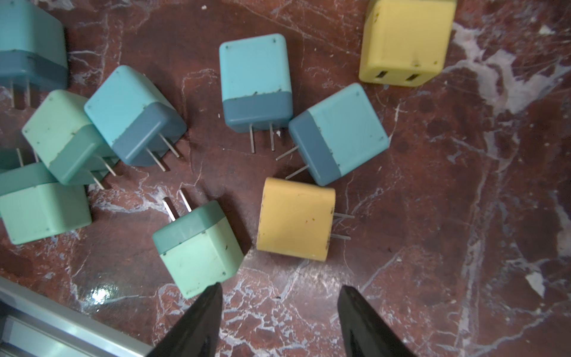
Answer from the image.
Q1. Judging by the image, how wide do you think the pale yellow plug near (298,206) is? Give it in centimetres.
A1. 4.2 cm.

